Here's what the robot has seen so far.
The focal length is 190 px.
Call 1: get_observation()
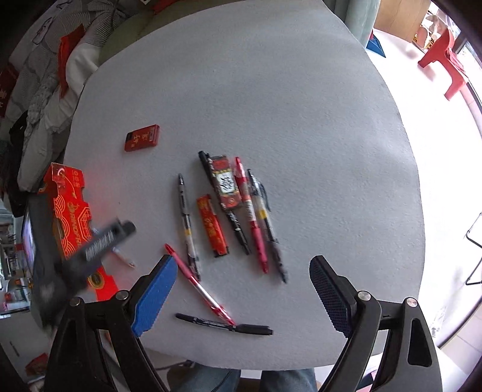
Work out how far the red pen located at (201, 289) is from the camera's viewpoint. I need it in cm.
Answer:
22.8
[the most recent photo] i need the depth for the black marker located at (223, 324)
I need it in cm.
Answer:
22.1
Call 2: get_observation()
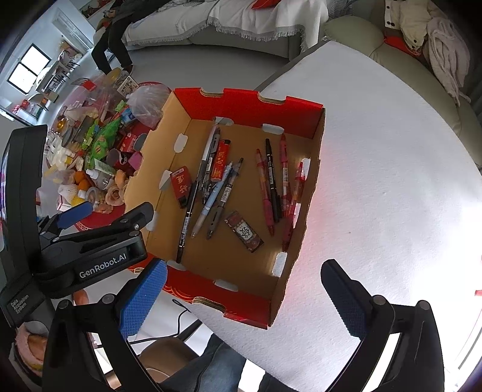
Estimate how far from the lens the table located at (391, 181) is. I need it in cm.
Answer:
25.7
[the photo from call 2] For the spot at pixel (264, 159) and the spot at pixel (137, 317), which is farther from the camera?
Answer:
spot at pixel (264, 159)
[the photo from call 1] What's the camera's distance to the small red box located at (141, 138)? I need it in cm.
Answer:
25.6
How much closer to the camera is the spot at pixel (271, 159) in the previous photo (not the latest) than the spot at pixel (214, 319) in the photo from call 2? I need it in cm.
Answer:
4.2
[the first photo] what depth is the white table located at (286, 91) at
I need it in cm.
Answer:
22.6
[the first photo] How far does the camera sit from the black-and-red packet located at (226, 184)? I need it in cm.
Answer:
22.0
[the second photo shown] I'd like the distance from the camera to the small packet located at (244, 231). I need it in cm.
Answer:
27.6
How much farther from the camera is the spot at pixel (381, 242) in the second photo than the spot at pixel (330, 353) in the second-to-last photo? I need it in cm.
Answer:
5.4
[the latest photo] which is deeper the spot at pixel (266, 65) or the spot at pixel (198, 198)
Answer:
spot at pixel (266, 65)
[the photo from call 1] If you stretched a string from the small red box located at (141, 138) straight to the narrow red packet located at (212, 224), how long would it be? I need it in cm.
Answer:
18.5
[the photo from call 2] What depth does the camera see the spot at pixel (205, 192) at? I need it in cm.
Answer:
29.4
